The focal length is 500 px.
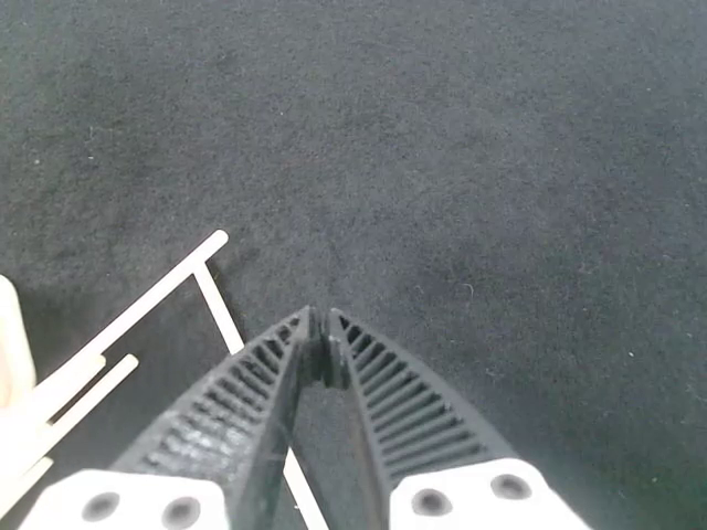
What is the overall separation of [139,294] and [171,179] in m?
0.053

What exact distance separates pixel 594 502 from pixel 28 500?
0.198 metres

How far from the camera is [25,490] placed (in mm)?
184

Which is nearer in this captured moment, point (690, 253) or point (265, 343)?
point (265, 343)

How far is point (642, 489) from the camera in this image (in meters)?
0.159

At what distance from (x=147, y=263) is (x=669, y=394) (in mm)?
200

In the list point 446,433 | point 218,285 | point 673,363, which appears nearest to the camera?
point 446,433

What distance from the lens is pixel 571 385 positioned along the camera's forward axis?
171 mm

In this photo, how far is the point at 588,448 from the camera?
0.541ft

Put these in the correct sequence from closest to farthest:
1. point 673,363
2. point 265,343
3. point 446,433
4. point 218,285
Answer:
1. point 446,433
2. point 265,343
3. point 673,363
4. point 218,285

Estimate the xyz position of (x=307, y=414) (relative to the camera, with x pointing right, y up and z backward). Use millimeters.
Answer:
(-14, -57, -182)

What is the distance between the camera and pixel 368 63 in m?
0.226

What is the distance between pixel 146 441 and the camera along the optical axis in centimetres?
9.0

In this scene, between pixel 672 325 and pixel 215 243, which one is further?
pixel 215 243

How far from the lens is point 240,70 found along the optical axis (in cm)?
23.5

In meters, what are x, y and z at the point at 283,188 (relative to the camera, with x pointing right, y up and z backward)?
(-0.027, 0.029, -0.212)

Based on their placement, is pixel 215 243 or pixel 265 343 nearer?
pixel 265 343

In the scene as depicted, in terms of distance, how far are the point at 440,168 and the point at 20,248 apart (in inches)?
7.35

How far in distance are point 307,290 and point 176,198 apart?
7.4 centimetres

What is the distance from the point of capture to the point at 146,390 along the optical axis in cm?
19.3

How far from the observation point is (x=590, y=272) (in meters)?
0.182

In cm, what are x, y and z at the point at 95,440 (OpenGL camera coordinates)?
(-9.5, -6.9, -19.0)

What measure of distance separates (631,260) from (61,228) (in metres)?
0.233
